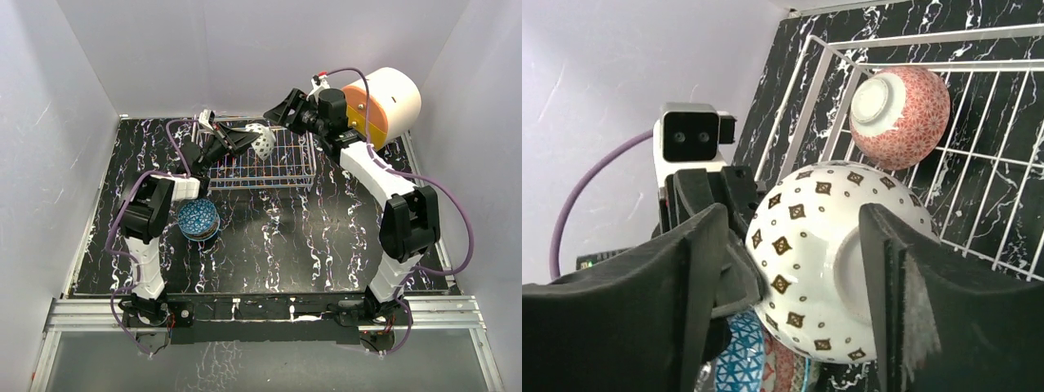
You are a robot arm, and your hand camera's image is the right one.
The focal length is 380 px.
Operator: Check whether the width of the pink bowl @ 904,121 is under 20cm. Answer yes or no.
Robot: Yes.
